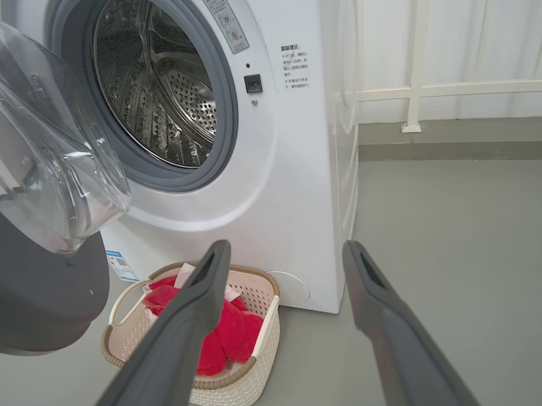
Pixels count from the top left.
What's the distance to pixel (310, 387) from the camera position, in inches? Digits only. 19.7
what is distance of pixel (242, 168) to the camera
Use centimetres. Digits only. 49.6
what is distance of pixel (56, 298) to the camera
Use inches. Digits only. 10.7
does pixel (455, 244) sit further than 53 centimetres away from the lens yep
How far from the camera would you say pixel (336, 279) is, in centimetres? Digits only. 54.7
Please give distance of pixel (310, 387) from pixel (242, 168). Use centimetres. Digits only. 42.5
